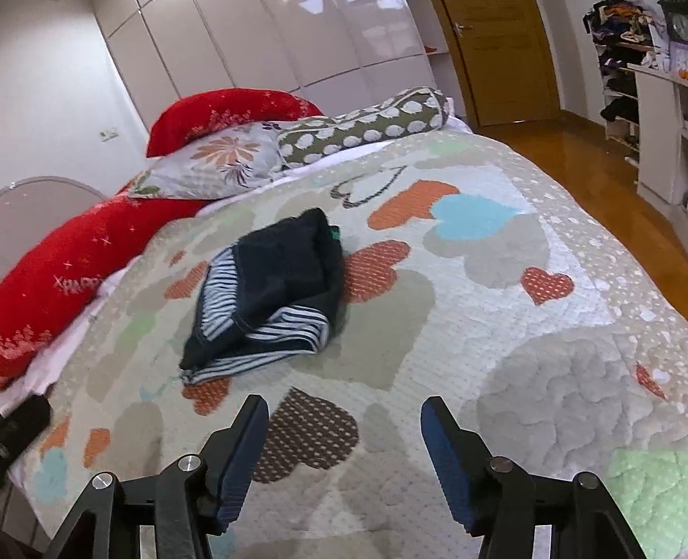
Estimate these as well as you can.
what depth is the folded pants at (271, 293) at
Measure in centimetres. 25.2 centimetres
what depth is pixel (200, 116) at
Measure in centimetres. 76.4 centimetres
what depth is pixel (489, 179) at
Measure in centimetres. 35.3 centimetres
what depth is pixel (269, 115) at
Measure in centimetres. 91.7 centimetres
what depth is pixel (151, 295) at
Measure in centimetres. 47.6 centimetres
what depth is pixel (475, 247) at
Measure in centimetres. 27.3 centimetres
